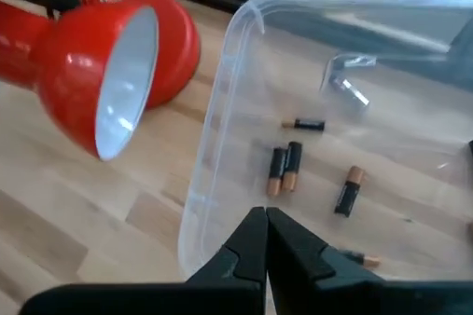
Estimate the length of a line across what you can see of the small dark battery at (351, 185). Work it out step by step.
Real size: about 5.0 cm
Endpoints: (341, 214), (359, 167)
Size in the image = sqrt((359 - 341)^2 + (214 - 167)^2) = 50 px
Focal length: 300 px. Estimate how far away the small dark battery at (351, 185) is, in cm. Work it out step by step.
Depth = focal length * real size / size in the image = 300 * 5.0 / 50 = 30.0 cm
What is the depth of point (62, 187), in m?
0.351
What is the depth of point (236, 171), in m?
0.319
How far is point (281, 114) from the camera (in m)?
0.326
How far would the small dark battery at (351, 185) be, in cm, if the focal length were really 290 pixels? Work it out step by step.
Depth = focal length * real size / size in the image = 290 * 5.0 / 50 = 29.0 cm
